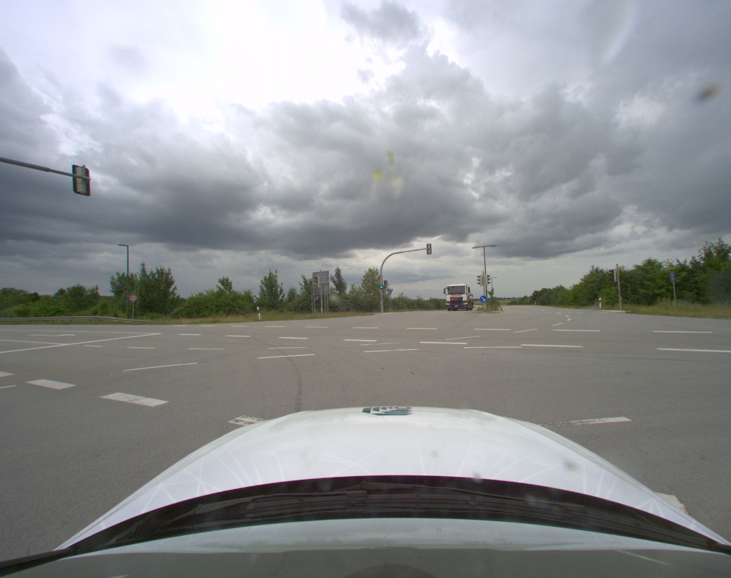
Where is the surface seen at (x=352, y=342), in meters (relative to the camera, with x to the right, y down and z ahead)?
(-0.40, 1.76, 10.09)

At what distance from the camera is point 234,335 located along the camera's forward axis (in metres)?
14.1

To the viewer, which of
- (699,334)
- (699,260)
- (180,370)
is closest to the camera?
(180,370)

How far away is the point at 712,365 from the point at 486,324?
28.9 ft

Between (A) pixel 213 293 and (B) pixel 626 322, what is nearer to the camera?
(B) pixel 626 322

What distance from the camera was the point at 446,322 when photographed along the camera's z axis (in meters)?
16.1

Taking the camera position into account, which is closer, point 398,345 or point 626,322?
point 398,345

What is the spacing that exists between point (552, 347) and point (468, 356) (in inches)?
97.0

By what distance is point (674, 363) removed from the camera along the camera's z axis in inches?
212

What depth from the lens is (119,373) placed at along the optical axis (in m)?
7.09

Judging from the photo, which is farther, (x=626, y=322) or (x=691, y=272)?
(x=691, y=272)

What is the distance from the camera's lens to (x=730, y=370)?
188 inches

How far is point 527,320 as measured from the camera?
49.7 feet

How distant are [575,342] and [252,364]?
8.65 m

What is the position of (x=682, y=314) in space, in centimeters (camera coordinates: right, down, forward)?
(1673, 134, 1492)

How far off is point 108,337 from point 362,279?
2500cm

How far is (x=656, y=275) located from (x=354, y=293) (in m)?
28.2

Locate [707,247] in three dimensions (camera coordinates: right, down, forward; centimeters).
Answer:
(2759, -335, 2272)

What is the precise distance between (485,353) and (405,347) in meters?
2.30

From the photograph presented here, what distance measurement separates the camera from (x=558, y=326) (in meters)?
12.0

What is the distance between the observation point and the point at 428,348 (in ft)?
27.8

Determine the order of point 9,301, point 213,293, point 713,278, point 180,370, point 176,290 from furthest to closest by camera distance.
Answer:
point 9,301 > point 176,290 > point 213,293 > point 713,278 > point 180,370

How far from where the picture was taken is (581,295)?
112 feet
